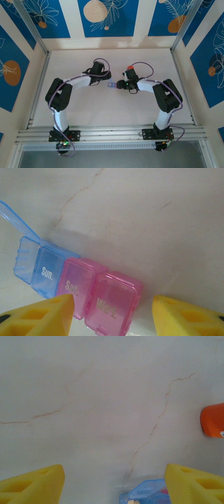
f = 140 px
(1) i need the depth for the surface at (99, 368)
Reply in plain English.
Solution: The surface at (99, 368) has a depth from the camera of 172 millimetres.
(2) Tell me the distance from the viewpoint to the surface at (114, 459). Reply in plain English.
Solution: Measured from the camera, the surface at (114, 459) is 159 millimetres away.
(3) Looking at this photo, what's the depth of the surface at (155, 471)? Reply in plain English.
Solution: The surface at (155, 471) is at a depth of 176 millimetres.
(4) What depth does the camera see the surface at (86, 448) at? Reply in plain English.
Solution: The camera's distance to the surface at (86, 448) comes out to 150 millimetres.
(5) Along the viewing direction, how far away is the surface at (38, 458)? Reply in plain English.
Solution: The z-distance from the camera to the surface at (38, 458) is 132 millimetres.
